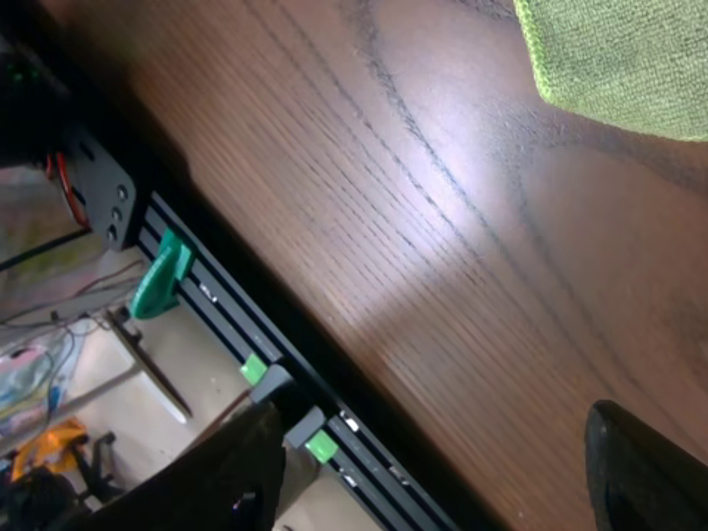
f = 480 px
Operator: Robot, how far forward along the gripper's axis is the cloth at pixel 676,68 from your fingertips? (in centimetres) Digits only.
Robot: 8.7
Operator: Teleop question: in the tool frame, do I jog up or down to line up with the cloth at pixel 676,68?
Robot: up
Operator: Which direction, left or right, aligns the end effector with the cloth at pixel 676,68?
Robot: right
